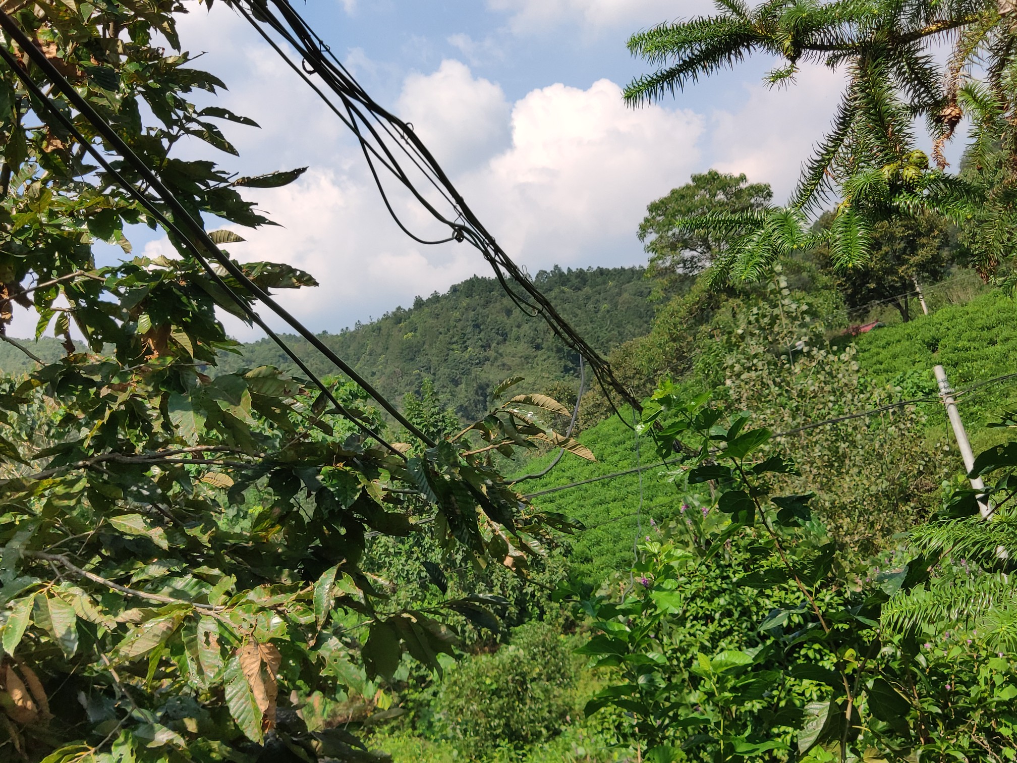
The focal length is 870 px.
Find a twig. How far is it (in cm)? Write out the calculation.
Pixel: (116, 586)
Edge pixels: (22, 551), (222, 610)
Size in the image = sqrt((222 - 22)**2 + (610 - 551)**2) = 209 px
Real size ~ 39.1 cm
Distance from the camera = focal length * real size / size in the image = 870 * 39.1 / 209 = 162.8 cm
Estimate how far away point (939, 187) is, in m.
1.653
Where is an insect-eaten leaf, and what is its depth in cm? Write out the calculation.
Pixel: (262, 677)
Edge pixels: (256, 641), (270, 729)
Size in the image = sqrt((270 - 256)**2 + (729 - 641)**2) = 89 px
Real size ~ 14.6 cm
Distance from the camera = focal length * real size / size in the image = 870 * 14.6 / 89 = 142.7 cm
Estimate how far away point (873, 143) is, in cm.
172.5
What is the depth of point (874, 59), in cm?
173.4
